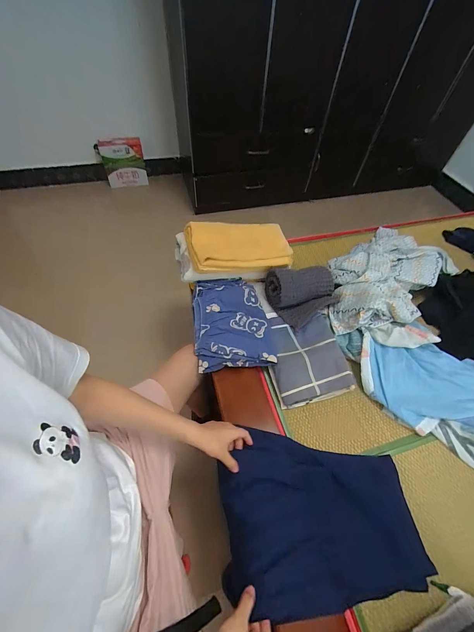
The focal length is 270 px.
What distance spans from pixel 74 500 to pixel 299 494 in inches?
17.50

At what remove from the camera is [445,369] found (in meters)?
0.722

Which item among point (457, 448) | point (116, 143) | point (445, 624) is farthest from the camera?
point (116, 143)

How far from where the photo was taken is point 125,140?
5.215 feet

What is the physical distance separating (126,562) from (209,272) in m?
0.588

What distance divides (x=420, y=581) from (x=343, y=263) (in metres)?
0.754

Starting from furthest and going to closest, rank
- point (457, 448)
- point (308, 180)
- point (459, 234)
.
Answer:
point (308, 180) → point (459, 234) → point (457, 448)

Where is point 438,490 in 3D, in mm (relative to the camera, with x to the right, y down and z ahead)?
(456, 394, 612)

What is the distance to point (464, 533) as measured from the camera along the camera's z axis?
0.573 metres

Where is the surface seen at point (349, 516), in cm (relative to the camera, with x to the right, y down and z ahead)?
(22.2, 39.8, 53.7)

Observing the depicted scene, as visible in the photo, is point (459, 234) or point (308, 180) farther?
point (308, 180)

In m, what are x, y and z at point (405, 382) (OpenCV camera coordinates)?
(0.437, 0.171, 0.700)

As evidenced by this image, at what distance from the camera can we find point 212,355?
0.668 metres

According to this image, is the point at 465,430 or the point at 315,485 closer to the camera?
the point at 315,485

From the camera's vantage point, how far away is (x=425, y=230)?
3.656 ft

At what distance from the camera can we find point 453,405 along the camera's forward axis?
2.208 feet

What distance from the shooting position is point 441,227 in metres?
1.105

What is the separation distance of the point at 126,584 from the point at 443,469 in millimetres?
689

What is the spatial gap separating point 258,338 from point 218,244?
0.933 ft

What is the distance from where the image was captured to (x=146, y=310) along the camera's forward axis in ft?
7.150

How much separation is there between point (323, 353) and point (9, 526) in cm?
65.2

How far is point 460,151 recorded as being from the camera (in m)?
1.872

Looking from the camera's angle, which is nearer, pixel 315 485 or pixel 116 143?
pixel 315 485
